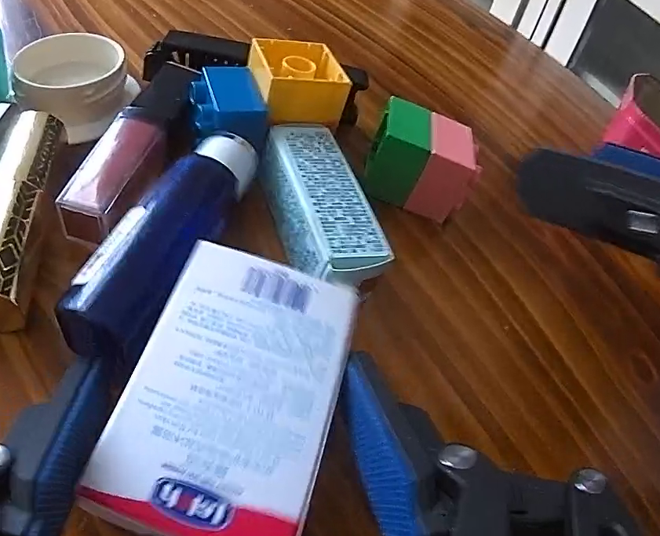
How far away from the viewer does the gold tube located at [12, 216] sit, in cm? Roughly is fine.
12 cm.

the depth at the pale teal case located at [326, 200], in cm? Roughly is fine.
15 cm.

Given the rose lip-gloss tube located at [114, 173] and the yellow brick located at [298, 78], return the one farther from the camera.
The yellow brick.

How far into the scene is the white carton located at [227, 404], counting from the camera, in cm? Roughly is fine.
10 cm.

Estimate the real-world distance between the pale teal case located at [326, 200] and the blue brick located at [231, 102]. Answer in cm. Roughly is fine.
5 cm.

Which is nearest the camera out of pixel [562, 230] and the green-and-pink block located at [424, 157]?
The green-and-pink block located at [424, 157].

checking depth order, the dark blue bottle located at [161, 231] or the blue brick located at [231, 102] nearer the camera?
The dark blue bottle.

Work out how much farther pixel [435, 368] lies from the camera than pixel [232, 481] does. Answer in cm. Roughly is fine.
7 cm.

